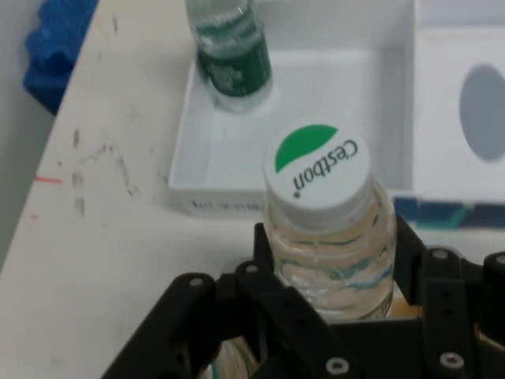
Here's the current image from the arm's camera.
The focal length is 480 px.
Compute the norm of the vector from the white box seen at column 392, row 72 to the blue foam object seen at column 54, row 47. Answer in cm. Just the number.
43.7
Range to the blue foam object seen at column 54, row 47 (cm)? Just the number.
63.7
